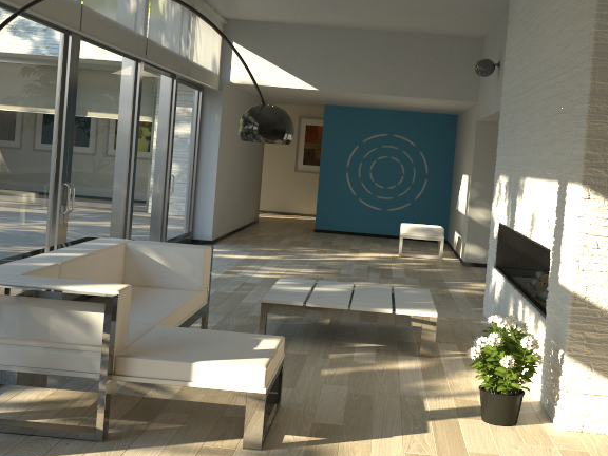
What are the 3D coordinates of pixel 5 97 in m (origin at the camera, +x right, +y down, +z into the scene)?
(-1.85, -0.81, 5.89)

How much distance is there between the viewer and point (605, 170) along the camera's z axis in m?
4.74

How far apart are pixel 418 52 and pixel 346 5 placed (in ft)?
6.83

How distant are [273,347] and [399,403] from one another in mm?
950

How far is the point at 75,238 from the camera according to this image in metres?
7.49

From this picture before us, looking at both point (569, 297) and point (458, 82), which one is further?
point (458, 82)

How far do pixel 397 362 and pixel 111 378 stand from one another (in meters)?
2.48

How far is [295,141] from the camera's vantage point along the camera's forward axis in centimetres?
1987

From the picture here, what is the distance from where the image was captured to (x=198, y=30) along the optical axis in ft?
36.2

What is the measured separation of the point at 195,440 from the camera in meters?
4.30

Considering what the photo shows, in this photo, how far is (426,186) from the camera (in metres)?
15.9

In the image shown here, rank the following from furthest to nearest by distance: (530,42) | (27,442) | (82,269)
(530,42), (82,269), (27,442)

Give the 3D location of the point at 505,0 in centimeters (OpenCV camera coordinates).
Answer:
(205, -232, 935)

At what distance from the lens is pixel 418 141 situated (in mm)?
15843

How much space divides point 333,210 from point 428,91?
13.6 feet

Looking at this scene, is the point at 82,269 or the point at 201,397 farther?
the point at 82,269

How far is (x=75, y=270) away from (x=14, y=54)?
1.59 m

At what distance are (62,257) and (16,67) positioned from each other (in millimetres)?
1473

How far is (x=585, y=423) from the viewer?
4850 mm

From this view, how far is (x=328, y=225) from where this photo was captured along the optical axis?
52.8 ft

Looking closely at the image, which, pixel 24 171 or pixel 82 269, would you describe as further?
pixel 24 171

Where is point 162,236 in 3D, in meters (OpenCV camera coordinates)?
(-1.61, 0.10, 10.76)

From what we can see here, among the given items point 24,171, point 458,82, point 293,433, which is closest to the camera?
point 293,433
